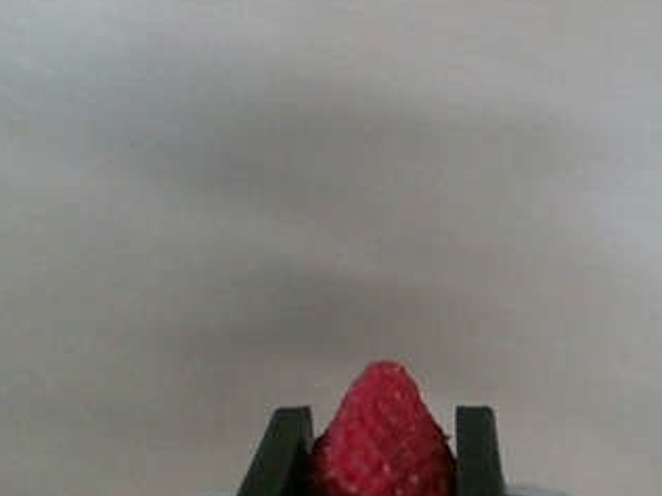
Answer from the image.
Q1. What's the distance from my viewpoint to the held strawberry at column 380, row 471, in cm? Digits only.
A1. 14.4

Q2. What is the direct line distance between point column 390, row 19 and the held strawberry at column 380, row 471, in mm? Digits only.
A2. 172

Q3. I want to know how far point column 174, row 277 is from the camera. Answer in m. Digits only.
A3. 0.301

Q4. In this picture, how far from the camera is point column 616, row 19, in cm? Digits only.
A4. 25.1

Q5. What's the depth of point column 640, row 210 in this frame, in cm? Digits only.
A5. 25.7

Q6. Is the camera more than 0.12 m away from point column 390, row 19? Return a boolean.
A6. True

